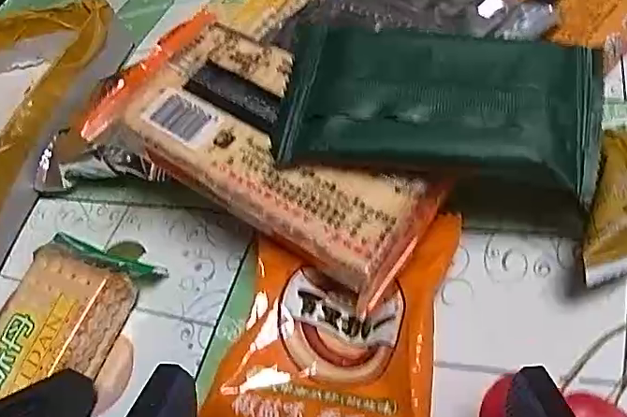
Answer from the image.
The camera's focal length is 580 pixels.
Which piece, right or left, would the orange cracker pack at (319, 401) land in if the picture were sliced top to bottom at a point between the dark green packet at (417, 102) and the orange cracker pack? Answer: Left
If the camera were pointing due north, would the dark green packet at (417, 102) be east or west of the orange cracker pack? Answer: East
